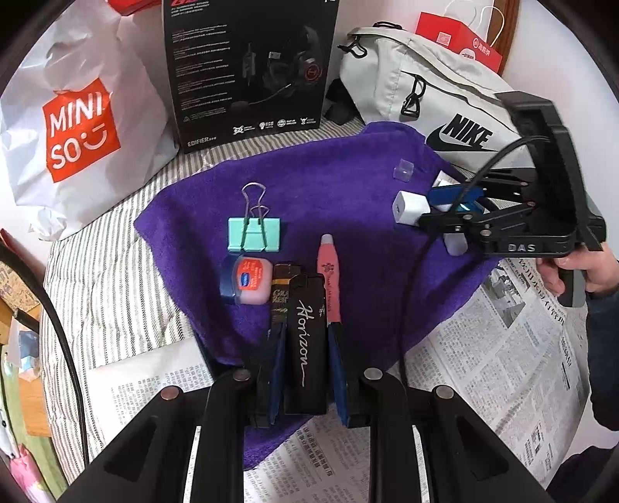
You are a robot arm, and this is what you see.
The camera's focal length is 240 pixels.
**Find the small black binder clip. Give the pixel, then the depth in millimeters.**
not in this picture

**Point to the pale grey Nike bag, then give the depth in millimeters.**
(445,105), 237 mm

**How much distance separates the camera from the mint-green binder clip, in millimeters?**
183

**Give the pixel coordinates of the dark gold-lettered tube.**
(279,298)

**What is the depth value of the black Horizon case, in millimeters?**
114

